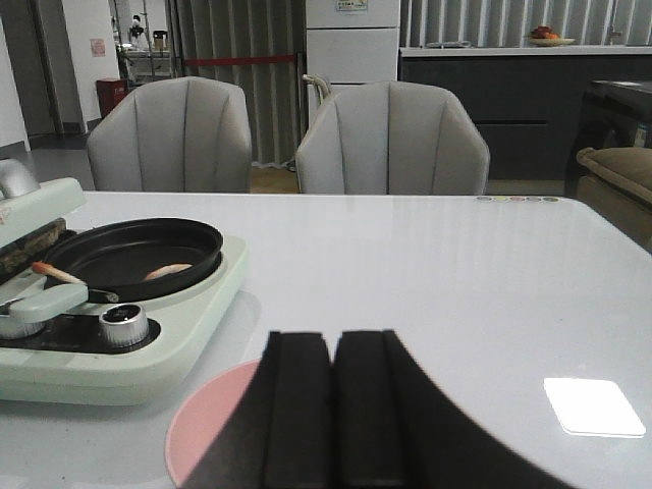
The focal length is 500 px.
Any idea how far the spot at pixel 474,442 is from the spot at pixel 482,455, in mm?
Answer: 3 mm
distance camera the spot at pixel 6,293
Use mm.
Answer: 443 mm
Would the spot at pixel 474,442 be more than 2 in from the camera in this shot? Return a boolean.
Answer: True
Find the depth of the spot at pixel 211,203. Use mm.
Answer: 911 mm
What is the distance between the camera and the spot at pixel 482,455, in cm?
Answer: 6.9 cm
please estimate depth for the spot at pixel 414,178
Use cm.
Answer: 122.9 cm
